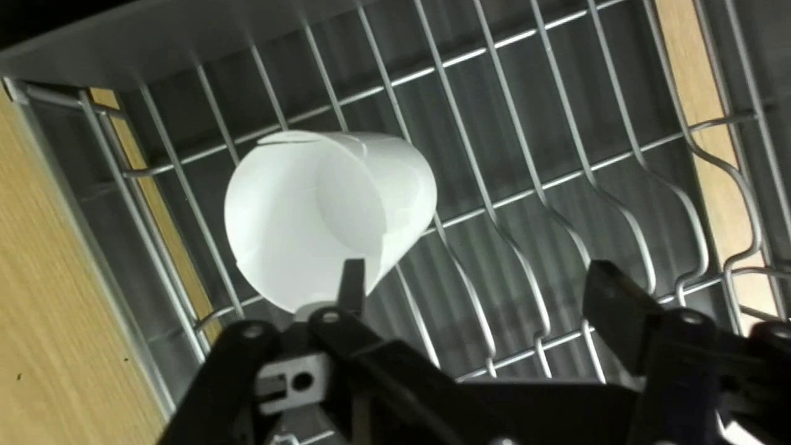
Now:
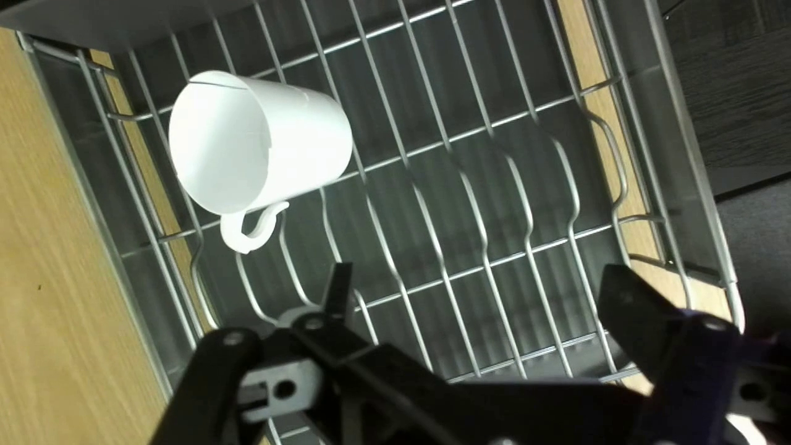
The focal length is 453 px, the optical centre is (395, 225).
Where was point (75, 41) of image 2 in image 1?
[76, 81]
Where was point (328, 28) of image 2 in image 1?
[391, 56]
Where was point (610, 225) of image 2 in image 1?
[720, 279]
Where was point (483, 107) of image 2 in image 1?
[581, 148]
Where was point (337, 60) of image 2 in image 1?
[403, 94]
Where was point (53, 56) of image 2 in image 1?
[51, 103]
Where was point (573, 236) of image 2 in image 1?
[682, 292]
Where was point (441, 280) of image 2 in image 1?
[533, 351]
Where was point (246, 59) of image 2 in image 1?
[292, 94]
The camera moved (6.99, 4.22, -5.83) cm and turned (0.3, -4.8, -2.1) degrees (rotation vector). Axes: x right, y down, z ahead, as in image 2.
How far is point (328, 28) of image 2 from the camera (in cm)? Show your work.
In image 1: (391, 56)
Lens distortion: small
Corrected for the turn = (391, 56) rotated by (-0.3, 4.8, 2.1) degrees = (435, 59)
Parallax in x = 435 - 328 = 107 px
Pixels from centre = 435 - 395 = 40 px
Depth = (focal length × move right - pixels from centre × move ahead) / parallax = (453 × 6.99 - 40 × (-5.83)) / 107 = (3166.47 - (-233.2)) / 107 = 3399.67 / 107 = 31.8 cm
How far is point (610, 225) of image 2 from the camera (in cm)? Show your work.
In image 1: (720, 279)
Lens distortion: small
Corrected for the turn = (720, 279) rotated by (-0.3, 4.8, 2.1) degrees = (779, 299)
Parallax in x = 779 - 610 = 169 px
Pixels from centre = 779 - 395 = 384 px
Depth = (focal length × move right - pixels from centre × move ahead) / parallax = (453 × 6.99 - 384 × (-5.83)) / 169 = (3166.47 - (-2238.72)) / 169 = 5405.19 / 169 = 32.0 cm
